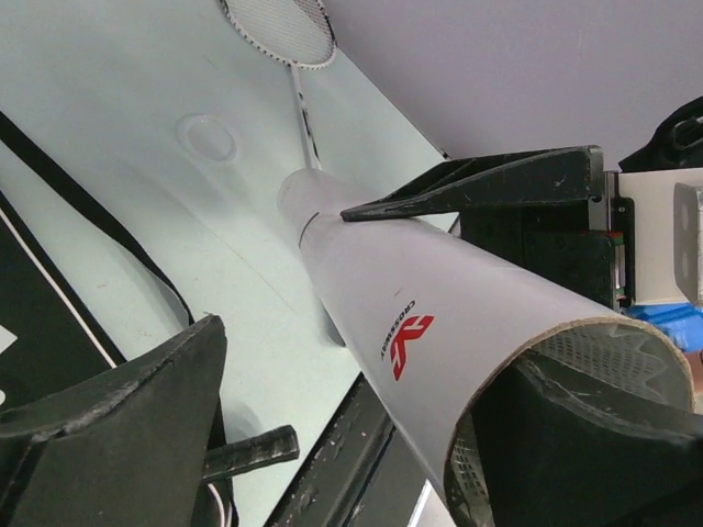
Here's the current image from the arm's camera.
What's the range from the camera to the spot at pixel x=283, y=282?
51.6 cm
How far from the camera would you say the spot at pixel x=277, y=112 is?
62.6 cm
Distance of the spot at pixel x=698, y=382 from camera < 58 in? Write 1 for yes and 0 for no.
1
